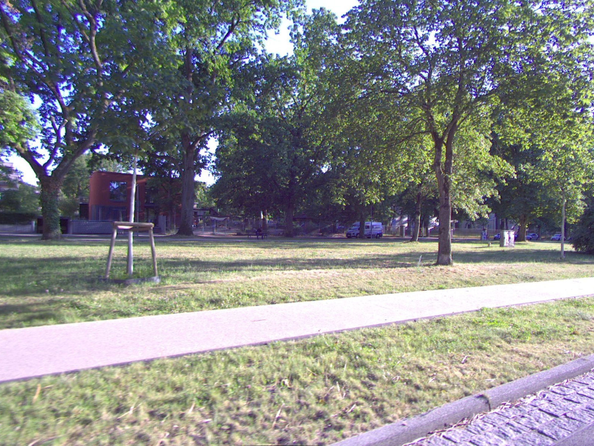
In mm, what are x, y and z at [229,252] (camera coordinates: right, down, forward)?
(-2599, 1097, 13923)

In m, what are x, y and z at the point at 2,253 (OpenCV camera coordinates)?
(-9.10, 0.90, 10.97)

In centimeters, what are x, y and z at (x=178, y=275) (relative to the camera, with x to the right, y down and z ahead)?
(-247, 105, 754)

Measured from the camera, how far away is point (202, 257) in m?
11.6

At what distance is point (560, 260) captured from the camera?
50.4 feet

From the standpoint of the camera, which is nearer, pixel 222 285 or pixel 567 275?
pixel 222 285

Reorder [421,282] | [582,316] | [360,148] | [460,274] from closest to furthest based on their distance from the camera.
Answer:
[582,316]
[421,282]
[460,274]
[360,148]

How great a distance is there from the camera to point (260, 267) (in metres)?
9.64

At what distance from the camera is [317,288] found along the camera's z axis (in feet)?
24.2

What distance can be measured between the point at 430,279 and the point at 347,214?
54.0m

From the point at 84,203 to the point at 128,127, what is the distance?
6087 centimetres

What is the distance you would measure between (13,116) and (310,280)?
53.2 feet

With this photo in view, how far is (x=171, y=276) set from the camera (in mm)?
7496

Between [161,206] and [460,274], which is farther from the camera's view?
[161,206]

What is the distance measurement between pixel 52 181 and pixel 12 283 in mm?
15001

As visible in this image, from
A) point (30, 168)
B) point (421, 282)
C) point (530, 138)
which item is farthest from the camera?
point (30, 168)

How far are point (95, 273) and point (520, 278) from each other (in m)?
11.0

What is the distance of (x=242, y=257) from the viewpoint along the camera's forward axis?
1215cm

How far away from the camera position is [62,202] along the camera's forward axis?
5565 centimetres

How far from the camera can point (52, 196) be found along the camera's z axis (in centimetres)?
1865

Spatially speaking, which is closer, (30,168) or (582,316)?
(582,316)

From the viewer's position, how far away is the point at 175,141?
7919 millimetres

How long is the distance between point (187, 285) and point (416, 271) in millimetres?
6325
